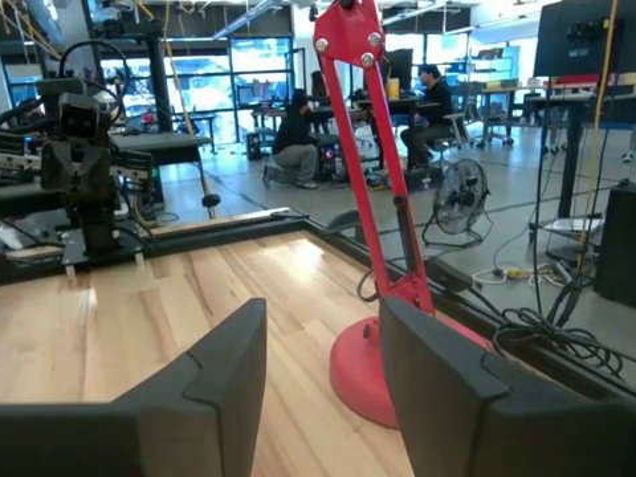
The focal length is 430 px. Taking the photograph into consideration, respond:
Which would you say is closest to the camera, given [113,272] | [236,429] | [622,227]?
[236,429]

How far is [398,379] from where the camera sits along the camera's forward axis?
93 millimetres

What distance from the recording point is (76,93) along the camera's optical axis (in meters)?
0.548

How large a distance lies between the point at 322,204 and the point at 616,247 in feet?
8.977

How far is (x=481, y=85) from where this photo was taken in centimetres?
539.9

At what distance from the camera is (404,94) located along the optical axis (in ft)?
16.171

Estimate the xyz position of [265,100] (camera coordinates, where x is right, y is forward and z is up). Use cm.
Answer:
(-67.5, 545.5, 176.6)

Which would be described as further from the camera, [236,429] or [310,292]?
[310,292]

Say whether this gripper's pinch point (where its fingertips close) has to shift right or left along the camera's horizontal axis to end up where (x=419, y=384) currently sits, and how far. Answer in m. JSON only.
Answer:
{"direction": "right", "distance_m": 0.017}

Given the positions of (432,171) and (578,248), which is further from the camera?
(432,171)

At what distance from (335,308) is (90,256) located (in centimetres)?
41.7

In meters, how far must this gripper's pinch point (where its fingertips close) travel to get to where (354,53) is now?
0.266

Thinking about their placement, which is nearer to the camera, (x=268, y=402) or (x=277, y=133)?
(x=268, y=402)

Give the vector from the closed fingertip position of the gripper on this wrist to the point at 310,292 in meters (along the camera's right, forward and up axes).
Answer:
(-0.013, 0.465, -0.052)

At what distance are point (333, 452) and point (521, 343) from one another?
209 mm

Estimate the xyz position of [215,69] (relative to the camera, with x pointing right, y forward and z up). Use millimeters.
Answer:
(-1266, 5198, 2076)

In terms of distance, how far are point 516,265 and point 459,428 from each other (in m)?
3.039

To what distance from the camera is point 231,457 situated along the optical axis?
0.205 feet

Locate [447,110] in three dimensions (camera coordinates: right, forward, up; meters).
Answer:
(1.519, 5.218, 1.514)

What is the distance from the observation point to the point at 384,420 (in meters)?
0.340

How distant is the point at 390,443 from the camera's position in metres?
0.324

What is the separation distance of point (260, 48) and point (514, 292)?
4294mm

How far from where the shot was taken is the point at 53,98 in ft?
1.781

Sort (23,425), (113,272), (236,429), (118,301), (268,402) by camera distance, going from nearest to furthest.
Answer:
(23,425)
(236,429)
(268,402)
(118,301)
(113,272)

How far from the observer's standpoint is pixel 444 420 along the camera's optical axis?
0.074 m

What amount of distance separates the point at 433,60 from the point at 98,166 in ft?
18.657

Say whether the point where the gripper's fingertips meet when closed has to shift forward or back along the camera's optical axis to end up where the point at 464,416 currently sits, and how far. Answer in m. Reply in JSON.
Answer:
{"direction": "back", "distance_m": 0.042}
